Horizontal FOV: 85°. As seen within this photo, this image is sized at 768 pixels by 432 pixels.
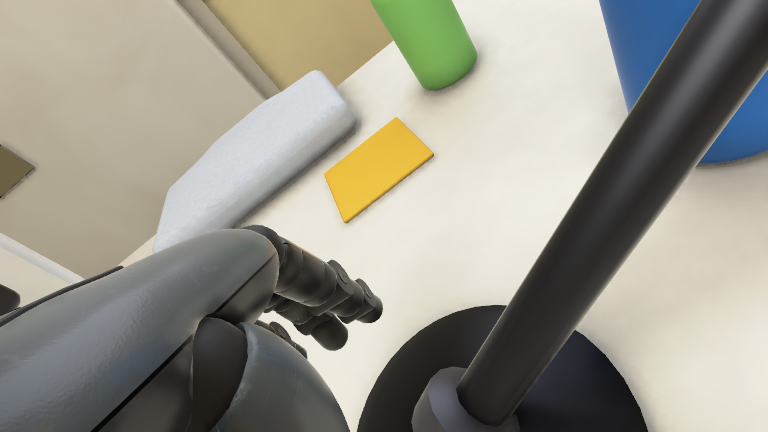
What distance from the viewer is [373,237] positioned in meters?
0.44

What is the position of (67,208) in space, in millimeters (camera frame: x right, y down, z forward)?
(-942, -22, 1244)

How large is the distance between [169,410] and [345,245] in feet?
1.30

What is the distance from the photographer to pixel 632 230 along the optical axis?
0.531 ft

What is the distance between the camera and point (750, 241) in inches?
9.59

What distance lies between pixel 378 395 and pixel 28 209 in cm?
138.8

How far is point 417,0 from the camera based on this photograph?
1.569ft

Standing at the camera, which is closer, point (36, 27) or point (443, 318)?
point (443, 318)

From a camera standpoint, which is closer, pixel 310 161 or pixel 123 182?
pixel 310 161

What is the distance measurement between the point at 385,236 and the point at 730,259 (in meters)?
0.28

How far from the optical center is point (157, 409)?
6.2cm

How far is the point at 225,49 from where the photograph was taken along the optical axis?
1.19 m

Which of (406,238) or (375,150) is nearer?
(406,238)

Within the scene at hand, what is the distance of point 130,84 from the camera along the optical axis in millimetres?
1127

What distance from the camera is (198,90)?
1185mm

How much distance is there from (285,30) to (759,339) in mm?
1285

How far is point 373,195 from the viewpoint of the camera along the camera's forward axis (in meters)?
0.48

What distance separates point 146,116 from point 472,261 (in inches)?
45.68

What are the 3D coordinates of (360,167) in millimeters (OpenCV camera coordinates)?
(-30, -62, 538)

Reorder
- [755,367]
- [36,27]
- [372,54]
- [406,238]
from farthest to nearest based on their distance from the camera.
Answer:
1. [372,54]
2. [36,27]
3. [406,238]
4. [755,367]

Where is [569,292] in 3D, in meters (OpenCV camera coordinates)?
(0.078, 0.032, 0.175)

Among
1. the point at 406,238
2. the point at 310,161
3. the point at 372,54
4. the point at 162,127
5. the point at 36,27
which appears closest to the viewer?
the point at 406,238

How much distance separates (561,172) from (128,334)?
35.2 centimetres
